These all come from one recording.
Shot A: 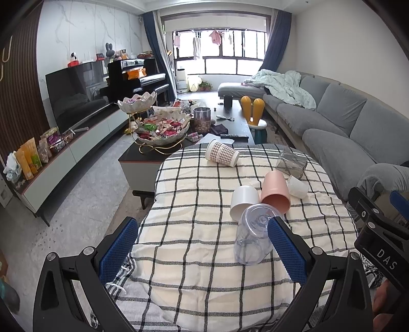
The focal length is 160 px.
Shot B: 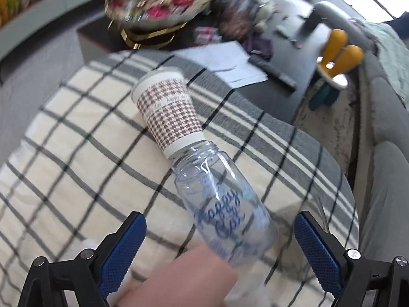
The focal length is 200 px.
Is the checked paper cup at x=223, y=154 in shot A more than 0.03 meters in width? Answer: yep
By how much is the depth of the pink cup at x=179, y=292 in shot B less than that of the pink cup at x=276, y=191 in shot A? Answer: 0.180 meters
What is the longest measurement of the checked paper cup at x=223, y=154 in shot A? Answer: 0.101 meters
